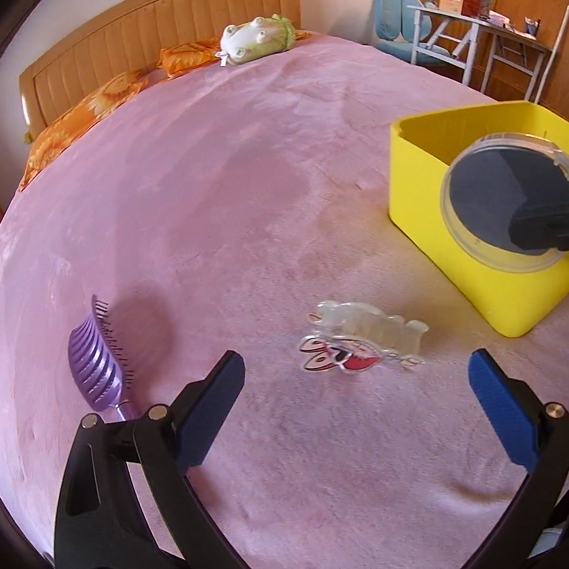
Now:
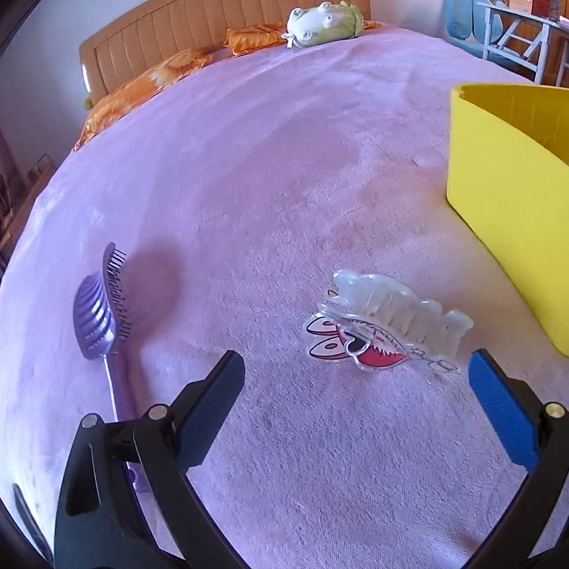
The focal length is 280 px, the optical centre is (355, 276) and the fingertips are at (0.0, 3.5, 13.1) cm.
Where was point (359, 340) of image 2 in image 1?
[343, 351]
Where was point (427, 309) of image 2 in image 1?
[392, 322]
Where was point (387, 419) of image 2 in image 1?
[375, 407]
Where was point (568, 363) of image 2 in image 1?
[509, 341]
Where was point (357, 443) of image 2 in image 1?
[357, 430]
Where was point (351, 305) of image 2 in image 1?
[333, 326]
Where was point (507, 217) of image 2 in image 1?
[444, 233]
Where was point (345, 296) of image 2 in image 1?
[327, 320]
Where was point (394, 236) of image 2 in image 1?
[351, 260]
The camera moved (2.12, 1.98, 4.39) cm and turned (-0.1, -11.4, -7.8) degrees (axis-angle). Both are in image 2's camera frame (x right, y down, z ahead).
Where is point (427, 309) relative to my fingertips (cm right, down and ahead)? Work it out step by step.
Same point in image 1: (392, 322)
Lens distortion: small
With the camera's turn undone = (392, 322) rotated by (0.1, 11.4, 7.8) degrees = (444, 332)
Disparity in y = 332 - 309 = 23 px
Pixels from centre = 332 - 276 = 56 px
Depth = (focal length * move down - pixels from centre * move ahead) / disparity = (280 * 1.98 - 56 * 4.39) / 23 = (554.4 - 245.84) / 23 = 308.56 / 23 = 13.4 cm
Right of the camera = (x - centre x) * depth / focal length = (427 - 355) * 13.4 / 280 = 3.4 cm
Down from the camera = (y - centre y) * depth / focal length = (309 - 276) * 13.4 / 280 = 1.6 cm
From the fingertips = (right, down, depth) - fingertips = (3.4, 1.6, 13.4) - (0.0, 3.5, 13.1) = (3.4, -1.9, 0.3) cm
If I closed now, would that point be between the fingertips? maybe
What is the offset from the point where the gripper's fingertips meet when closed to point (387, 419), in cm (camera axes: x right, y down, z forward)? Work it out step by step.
Same point in image 1: (375, 407)
Lens distortion: too large to triangulate
Depth by eye ~ 14.4 cm
Right of the camera ~ 1.8 cm
Down from the camera ~ 8.1 cm
From the fingertips = (right, down, depth) - fingertips = (1.8, 8.1, 14.4) - (0.0, 3.5, 13.1) = (1.8, 4.6, 1.3) cm
If I closed now, would that point be between the fingertips? no
